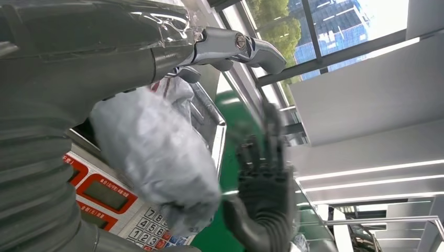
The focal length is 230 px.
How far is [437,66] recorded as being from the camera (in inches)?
93.69

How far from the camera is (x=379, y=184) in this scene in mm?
2840

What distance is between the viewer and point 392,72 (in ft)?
8.189

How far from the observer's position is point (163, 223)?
0.319 meters

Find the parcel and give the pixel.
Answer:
(158, 152)

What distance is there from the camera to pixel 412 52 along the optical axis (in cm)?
234.5

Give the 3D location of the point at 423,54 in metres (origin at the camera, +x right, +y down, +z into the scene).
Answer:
(2.098, -0.758, 2.333)

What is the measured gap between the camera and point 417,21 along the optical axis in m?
2.195

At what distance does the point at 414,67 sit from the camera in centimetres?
242.8

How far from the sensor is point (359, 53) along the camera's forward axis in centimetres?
254.9
